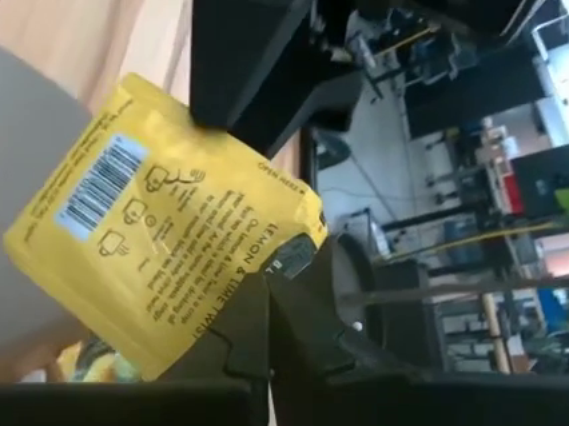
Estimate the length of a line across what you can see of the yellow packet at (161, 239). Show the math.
Physical size ≈ 6.4 cm
Edge pixels: (93, 329), (238, 140)
Apparent size = √((238 - 93)² + (329 - 140)²) = 238 px
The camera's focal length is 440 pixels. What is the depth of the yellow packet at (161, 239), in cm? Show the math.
Depth = focal length × physical size / apparent size = 440 × 6.4 / 238 = 11.8 cm
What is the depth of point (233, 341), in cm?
6.9
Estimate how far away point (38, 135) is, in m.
0.27
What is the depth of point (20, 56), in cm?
27.0
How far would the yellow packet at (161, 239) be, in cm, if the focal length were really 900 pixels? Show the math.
Depth = focal length × physical size / apparent size = 900 × 6.4 / 238 = 24.2 cm
